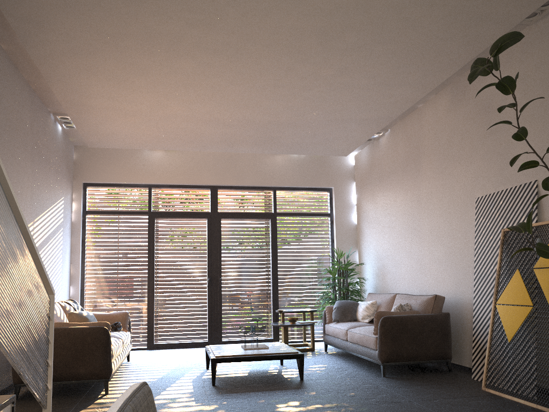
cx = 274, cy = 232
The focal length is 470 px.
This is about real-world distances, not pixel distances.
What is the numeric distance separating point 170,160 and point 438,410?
246 inches

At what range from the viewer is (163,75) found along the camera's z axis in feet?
17.4

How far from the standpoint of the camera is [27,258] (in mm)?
2621

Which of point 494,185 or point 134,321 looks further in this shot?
point 134,321

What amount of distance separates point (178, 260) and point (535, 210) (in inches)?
231

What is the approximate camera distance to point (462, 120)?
18.9ft

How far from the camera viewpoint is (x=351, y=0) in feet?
13.0

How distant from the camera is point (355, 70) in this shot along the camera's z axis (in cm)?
528

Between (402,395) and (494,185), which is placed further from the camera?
(494,185)

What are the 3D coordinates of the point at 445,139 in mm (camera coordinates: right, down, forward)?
(2199, -1196, 6112)

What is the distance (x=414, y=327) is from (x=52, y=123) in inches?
223

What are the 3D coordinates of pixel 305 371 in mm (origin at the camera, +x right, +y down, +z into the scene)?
(381, 1722, 5870)

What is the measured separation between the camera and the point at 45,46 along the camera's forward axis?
15.2 feet

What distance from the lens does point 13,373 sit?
470cm

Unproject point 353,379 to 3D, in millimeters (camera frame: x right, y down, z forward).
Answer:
(880, 1650, 5318)

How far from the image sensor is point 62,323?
489 centimetres

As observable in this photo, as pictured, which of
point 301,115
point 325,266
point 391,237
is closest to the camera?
point 301,115

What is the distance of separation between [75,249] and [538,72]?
7.10 meters

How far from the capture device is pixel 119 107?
620cm

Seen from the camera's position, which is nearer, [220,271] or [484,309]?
[484,309]

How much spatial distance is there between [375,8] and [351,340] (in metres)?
4.05

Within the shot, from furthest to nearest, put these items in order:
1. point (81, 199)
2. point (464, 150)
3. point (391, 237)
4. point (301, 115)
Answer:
point (81, 199) → point (391, 237) → point (301, 115) → point (464, 150)

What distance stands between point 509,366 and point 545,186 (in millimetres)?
1761
